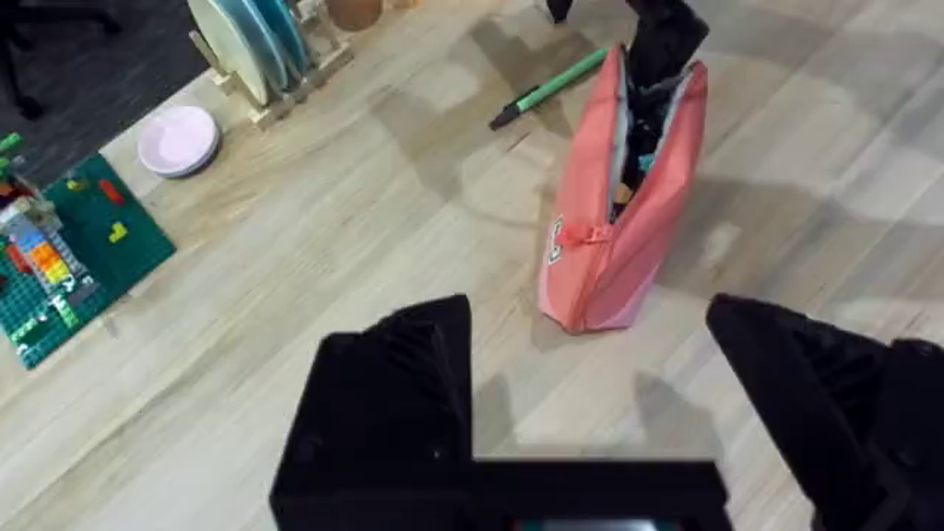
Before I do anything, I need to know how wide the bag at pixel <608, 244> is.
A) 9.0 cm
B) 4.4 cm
A) 9.0 cm
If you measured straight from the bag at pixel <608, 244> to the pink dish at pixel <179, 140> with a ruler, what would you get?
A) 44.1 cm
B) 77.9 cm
A) 44.1 cm
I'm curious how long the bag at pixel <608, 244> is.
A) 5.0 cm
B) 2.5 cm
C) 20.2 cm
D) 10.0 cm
C) 20.2 cm
